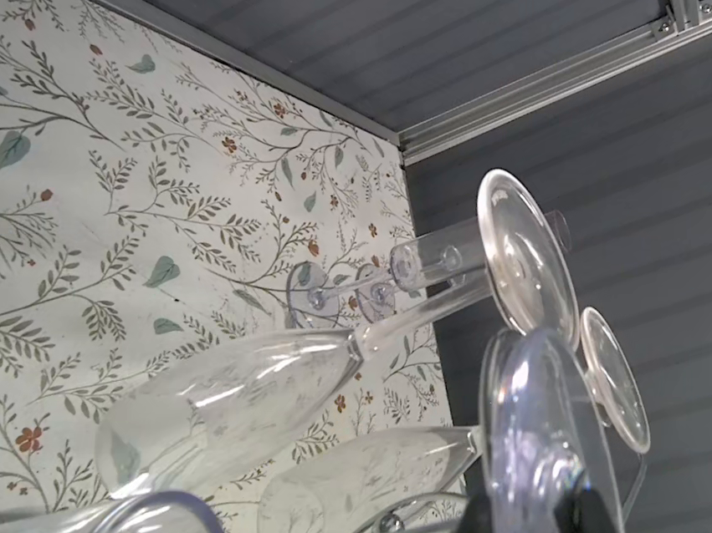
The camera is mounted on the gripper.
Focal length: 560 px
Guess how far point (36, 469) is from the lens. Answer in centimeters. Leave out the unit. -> 40
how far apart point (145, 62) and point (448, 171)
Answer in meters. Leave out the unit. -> 0.47
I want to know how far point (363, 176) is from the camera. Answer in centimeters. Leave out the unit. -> 75
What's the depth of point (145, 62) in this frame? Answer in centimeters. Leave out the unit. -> 53
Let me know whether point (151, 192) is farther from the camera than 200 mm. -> Yes.
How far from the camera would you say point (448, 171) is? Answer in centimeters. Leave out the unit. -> 88
